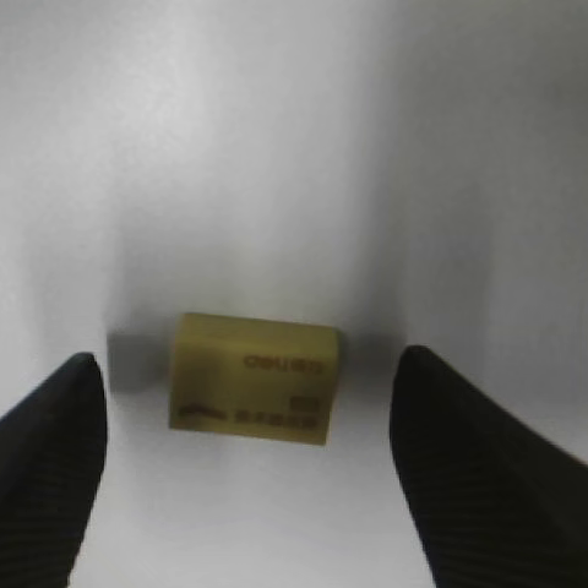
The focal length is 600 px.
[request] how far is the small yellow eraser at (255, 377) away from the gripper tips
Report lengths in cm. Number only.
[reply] 1
